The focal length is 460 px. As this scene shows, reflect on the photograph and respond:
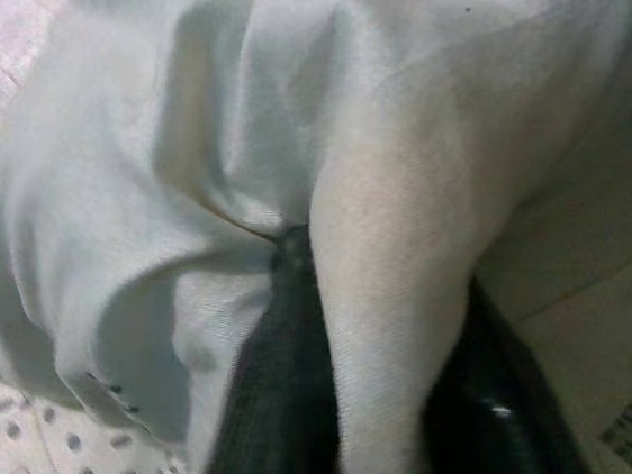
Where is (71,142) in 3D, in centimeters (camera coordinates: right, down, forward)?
(-5.3, -2.1, 10.1)

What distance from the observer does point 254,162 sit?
82 millimetres

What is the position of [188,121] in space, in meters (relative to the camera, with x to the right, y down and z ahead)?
(-0.023, -0.021, 0.085)

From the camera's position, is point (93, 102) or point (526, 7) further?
point (93, 102)

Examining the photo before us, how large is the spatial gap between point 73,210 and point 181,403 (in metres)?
0.049

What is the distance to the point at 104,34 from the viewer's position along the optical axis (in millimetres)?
106

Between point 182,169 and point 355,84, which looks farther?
point 182,169

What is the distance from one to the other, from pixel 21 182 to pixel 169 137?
0.176 ft

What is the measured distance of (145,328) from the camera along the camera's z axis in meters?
0.094

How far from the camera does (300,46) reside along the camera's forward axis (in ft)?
0.216

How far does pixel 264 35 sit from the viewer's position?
69 mm

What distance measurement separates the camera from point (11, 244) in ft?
0.391

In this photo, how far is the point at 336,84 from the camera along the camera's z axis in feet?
0.216

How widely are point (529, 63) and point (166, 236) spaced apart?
67mm

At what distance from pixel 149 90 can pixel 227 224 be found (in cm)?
2.9

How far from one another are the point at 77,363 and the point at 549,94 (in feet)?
0.348

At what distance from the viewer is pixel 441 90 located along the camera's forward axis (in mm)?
59

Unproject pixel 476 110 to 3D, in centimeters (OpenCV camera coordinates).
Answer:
(2.1, -1.7, 6.0)

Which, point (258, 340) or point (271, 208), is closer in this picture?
point (258, 340)

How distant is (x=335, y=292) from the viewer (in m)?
0.058

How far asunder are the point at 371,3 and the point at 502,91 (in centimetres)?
2.2
